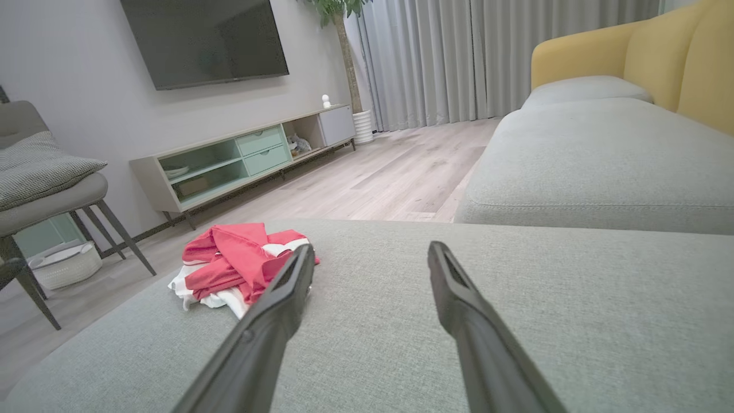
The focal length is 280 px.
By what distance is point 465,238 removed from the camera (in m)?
0.37

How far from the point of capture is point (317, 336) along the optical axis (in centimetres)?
25.7

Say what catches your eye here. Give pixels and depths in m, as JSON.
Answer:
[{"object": "low TV cabinet", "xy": [240, 160], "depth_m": 2.076}, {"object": "grey chair", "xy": [67, 199], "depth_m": 1.132}]

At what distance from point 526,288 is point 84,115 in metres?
2.31

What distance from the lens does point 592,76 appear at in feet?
6.68

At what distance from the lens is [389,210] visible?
1.45 meters

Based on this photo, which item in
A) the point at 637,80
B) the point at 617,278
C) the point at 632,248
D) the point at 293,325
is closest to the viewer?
the point at 293,325

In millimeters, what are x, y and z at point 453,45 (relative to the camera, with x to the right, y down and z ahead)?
(971, -2066, 3134)

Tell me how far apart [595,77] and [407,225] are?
224.3 centimetres

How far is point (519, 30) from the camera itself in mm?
2784

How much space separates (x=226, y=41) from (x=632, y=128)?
253.3 centimetres

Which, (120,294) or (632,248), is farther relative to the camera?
(120,294)

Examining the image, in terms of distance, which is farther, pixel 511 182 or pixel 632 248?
pixel 511 182

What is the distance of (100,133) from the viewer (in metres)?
1.62

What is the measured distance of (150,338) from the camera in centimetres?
32.2

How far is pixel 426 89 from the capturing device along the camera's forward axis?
349.0cm

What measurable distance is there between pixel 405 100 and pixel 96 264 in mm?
3493

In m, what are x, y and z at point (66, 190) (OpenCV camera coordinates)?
(-1.269, -0.164, 1.137)
